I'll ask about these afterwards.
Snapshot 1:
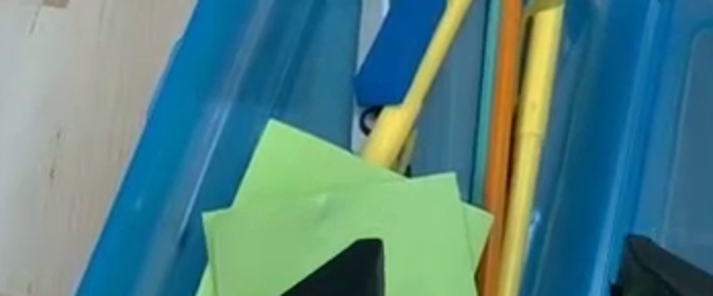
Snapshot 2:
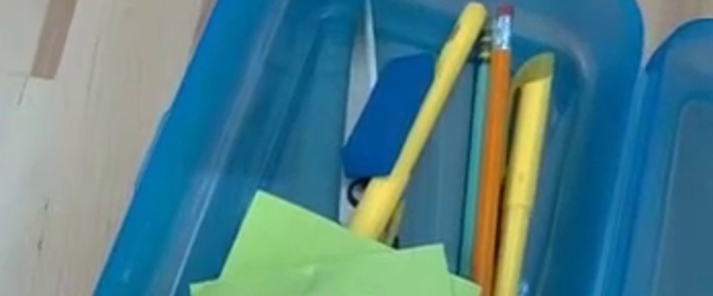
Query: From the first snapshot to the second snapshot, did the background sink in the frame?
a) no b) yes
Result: b
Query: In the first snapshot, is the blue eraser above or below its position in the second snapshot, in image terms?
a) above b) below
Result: a
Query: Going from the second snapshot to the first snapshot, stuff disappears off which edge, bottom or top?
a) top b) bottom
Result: a
